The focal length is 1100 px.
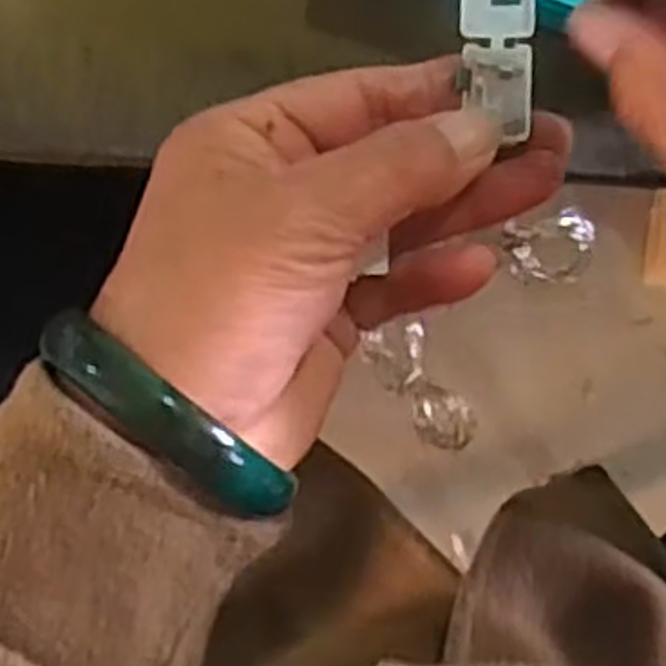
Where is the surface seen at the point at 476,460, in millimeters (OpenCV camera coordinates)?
(136, 120, 1046)

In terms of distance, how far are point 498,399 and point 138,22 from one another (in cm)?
73.9

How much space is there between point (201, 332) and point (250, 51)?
129mm

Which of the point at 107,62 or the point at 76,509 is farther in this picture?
the point at 107,62

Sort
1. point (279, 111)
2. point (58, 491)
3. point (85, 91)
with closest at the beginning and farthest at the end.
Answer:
point (58, 491)
point (279, 111)
point (85, 91)

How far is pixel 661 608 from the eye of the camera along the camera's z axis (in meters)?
0.386

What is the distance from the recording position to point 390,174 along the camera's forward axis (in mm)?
260

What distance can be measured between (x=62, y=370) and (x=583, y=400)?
32.41 inches

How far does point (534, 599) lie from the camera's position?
405 mm

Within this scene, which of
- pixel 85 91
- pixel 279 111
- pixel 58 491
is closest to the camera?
pixel 58 491

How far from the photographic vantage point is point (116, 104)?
1.118 ft

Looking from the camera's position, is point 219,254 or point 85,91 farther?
point 85,91

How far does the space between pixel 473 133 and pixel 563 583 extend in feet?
0.664

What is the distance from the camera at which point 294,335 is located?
0.254 metres

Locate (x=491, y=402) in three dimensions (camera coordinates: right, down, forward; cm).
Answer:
(14.8, 6.5, 103.1)

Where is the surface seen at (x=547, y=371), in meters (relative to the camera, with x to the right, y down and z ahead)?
(0.200, 0.036, 1.023)

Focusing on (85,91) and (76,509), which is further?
(85,91)

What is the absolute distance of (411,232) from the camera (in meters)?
0.285

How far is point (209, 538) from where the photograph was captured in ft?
0.847

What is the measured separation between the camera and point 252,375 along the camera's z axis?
25.1cm

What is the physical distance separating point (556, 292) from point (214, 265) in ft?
2.617

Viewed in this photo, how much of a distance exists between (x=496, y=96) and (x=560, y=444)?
78.0cm

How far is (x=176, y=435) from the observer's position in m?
0.244
